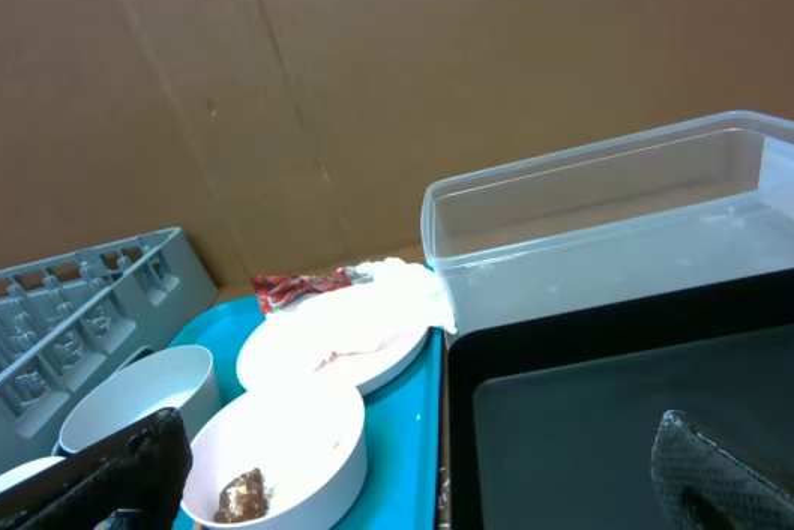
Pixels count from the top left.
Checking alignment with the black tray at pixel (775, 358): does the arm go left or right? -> right
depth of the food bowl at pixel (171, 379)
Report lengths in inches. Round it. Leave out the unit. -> 18
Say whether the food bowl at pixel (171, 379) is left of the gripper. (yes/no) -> yes
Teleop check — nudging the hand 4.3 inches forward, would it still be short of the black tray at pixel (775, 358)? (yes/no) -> yes
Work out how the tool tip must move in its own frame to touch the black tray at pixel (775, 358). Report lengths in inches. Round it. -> 9 right, 5 down, 8 forward
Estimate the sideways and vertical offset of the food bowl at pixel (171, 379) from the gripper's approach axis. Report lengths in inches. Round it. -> 9 left, 9 down
